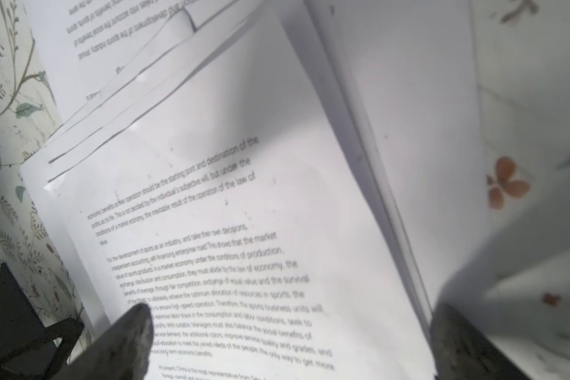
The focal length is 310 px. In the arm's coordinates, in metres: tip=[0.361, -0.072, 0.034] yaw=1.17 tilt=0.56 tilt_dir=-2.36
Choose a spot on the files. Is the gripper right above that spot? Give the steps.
Files: at (249, 210)
Spot straight below the gripper: (320, 277)
Offset right in the image ≈ -0.031 m
Offset up in the image ≈ 0.017 m
Image right, in the arm's axes = (cos(yaw), sin(yaw)) = (cos(1.17), sin(1.17)) = (0.390, 0.921)
Image up, in the arm's axes = (-sin(yaw), cos(yaw)) = (-0.921, 0.390)
Move = offset right × image right + offset up × image up = -0.031 × (0.390, 0.921) + 0.017 × (-0.921, 0.390) = (-0.028, -0.022) m
Target = tip + move = (0.361, -0.072) + (-0.028, -0.022) = (0.333, -0.094) m
Distance to move = √((-0.028)² + (-0.022)²) = 0.036 m
Lined up (within 0.02 m)? 0.036 ≥ 0.02, so no
